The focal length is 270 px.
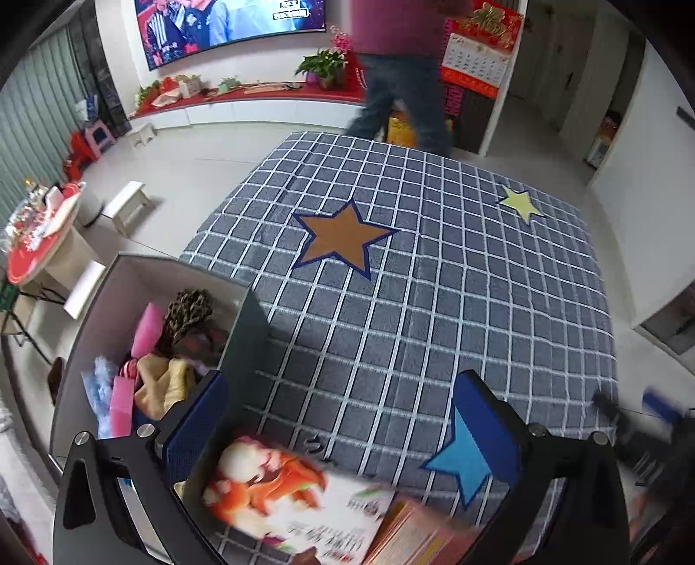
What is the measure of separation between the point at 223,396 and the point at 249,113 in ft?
6.704

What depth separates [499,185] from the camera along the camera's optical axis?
1.512 ft

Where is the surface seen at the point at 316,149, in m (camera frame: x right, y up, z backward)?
(-0.051, 0.306, -0.494)

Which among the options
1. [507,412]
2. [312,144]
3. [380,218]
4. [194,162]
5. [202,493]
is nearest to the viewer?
[507,412]

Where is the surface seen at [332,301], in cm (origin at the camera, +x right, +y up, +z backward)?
(-1.1, -0.5, -33.3)

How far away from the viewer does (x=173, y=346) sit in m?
0.232

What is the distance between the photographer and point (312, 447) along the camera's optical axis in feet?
0.820

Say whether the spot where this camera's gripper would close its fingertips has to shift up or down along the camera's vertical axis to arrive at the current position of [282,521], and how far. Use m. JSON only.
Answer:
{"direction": "down", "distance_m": 0.150}

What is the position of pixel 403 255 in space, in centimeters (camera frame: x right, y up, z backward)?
(8.7, 5.9, -36.6)

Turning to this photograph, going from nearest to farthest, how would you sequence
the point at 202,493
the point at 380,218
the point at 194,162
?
1. the point at 202,493
2. the point at 380,218
3. the point at 194,162

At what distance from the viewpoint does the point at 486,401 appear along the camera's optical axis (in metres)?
0.080

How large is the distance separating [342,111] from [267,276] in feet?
4.841

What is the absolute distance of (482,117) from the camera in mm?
1221

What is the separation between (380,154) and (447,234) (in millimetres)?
235

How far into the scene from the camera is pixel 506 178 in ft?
1.560

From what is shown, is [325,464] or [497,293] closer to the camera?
[325,464]

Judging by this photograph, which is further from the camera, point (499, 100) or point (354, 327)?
point (499, 100)

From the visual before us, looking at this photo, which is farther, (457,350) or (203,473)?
(457,350)

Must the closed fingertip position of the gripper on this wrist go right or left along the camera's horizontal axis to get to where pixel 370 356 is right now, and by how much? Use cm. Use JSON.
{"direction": "right", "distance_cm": 3.4}

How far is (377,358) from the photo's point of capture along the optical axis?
298 millimetres

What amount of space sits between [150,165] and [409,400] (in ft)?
7.629

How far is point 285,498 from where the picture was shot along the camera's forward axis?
6.70 inches

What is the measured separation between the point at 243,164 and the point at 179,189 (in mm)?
426

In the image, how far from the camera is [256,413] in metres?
0.266

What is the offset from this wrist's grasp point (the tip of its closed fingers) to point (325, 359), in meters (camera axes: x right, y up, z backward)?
(-0.018, -0.035, -0.167)

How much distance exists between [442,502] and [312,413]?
18.2cm

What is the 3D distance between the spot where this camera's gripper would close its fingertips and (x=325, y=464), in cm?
16.0
